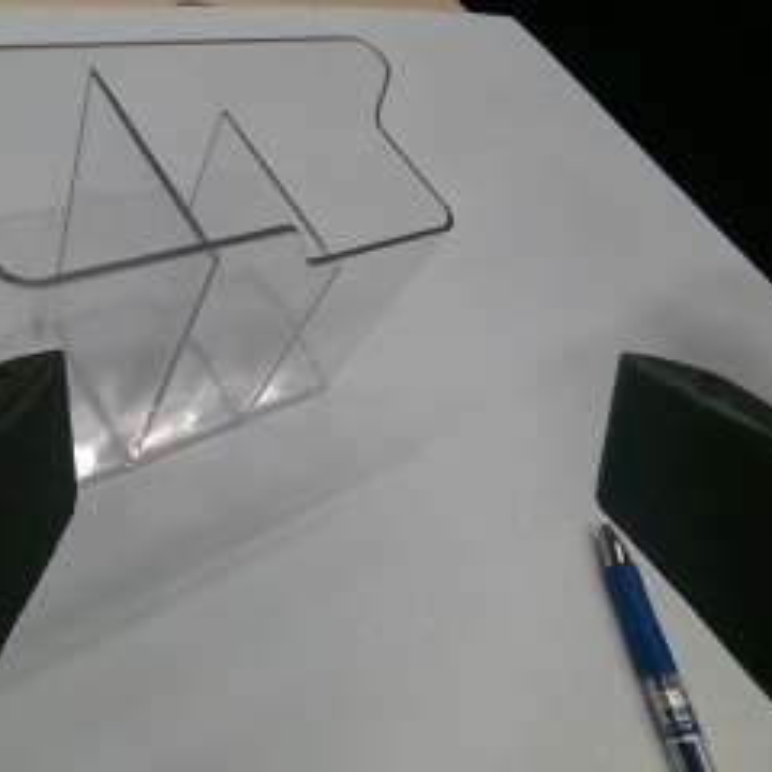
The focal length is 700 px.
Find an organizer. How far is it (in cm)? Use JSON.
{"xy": [175, 217], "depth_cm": 17.9}
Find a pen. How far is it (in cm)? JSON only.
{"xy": [664, 689], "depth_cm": 23.0}
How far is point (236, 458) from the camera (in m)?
0.23
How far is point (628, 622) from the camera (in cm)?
24.5
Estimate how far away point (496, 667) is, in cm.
22.2
